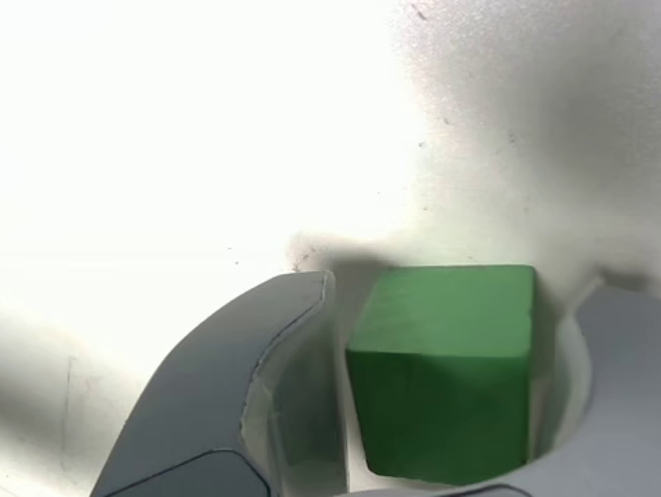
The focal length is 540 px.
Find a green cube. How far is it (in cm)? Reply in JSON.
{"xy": [447, 373], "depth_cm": 11.5}
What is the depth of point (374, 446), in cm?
13.3
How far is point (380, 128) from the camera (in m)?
0.130
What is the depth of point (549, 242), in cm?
13.2
